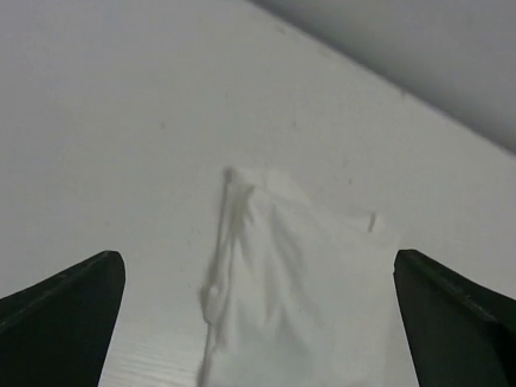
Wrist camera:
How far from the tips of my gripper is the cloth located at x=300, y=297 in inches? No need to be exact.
roughly 15 in
